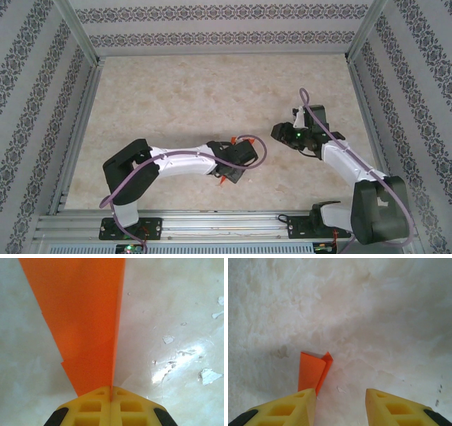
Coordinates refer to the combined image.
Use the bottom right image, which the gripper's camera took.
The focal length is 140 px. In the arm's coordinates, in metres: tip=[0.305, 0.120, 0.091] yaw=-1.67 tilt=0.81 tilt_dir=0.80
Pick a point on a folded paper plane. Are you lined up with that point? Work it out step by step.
Folded paper plane: at (313, 370)
Spot straight below the gripper: (385, 375)
Offset right in the image ≈ -0.120 m
Offset up in the image ≈ -0.007 m (measured in the arm's xy plane; from this camera angle, the point appears above the landing spot)
Image right, in the arm's axes = (cos(yaw), sin(yaw)) = (cos(-1.67), sin(-1.67)) = (-0.099, -0.995)
Image up, in the arm's axes = (-sin(yaw), cos(yaw)) = (0.995, -0.099)
Move = offset right × image right + offset up × image up = -0.120 × (-0.099, -0.995) + (-0.007) × (0.995, -0.099) = (0.005, 0.120) m
Target = tip + move = (0.305, 0.120) + (0.005, 0.120) = (0.310, 0.240) m
Length of the move = √(0.005² + 0.120²) = 0.120 m
Lined up (within 0.02 m)? 0.120 ≥ 0.02, so no
